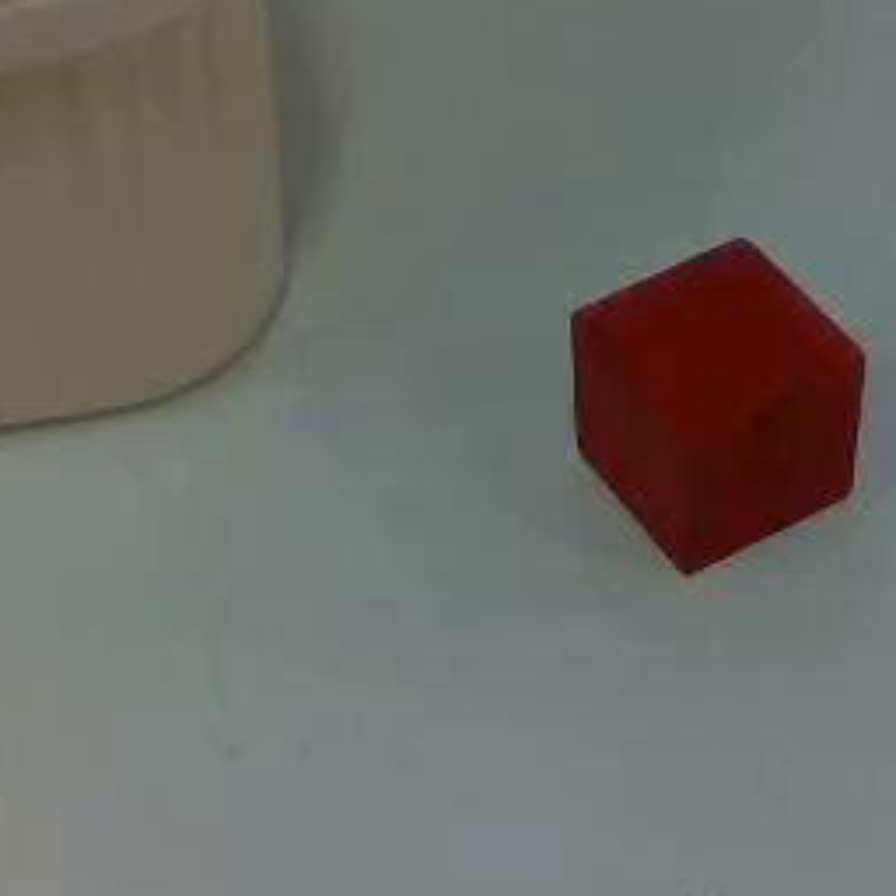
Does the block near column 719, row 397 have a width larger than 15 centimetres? No
